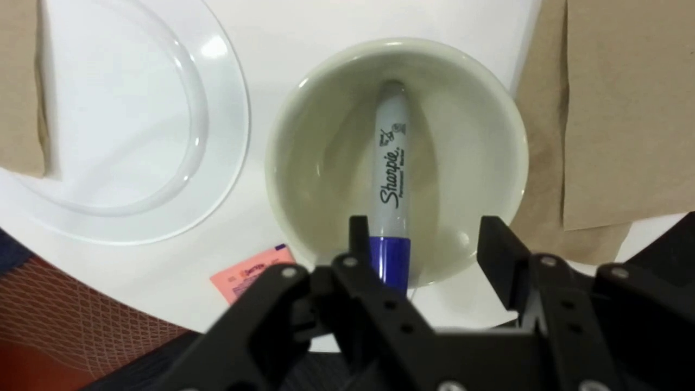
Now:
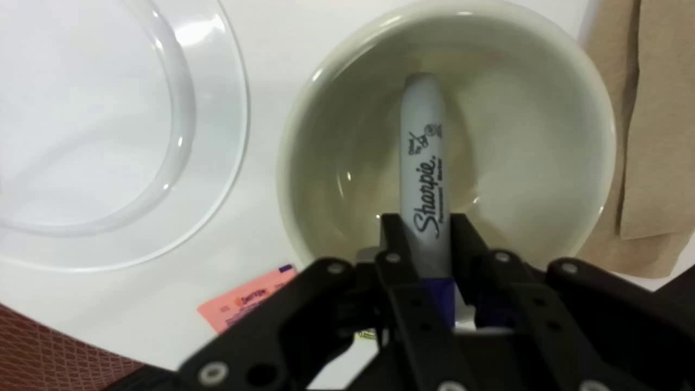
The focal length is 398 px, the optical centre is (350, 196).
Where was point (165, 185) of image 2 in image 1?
[185, 177]
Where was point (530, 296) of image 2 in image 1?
on the gripper
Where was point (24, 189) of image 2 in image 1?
[79, 178]
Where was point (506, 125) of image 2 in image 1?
[453, 132]
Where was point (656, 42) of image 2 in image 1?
[584, 63]
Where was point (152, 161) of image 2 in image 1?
[175, 157]
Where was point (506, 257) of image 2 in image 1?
on the gripper
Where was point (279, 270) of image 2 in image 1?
[275, 248]
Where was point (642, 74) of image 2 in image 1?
[573, 90]
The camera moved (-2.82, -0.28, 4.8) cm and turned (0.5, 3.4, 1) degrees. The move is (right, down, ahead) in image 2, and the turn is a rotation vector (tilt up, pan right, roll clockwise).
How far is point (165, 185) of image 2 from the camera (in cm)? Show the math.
In image 1: (185, 177)
Lens distortion: small
Without the rotation = (185, 177) rotated by (-0.5, -3.4, -1) degrees = (156, 183)
Parallax in x = 156 - 165 = -9 px, too small to triangulate
Depth by eye ~ 20.6 cm
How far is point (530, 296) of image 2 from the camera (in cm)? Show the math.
In image 1: it moves with the camera, so can't triangulate
Depth by eye ~ 9.9 cm
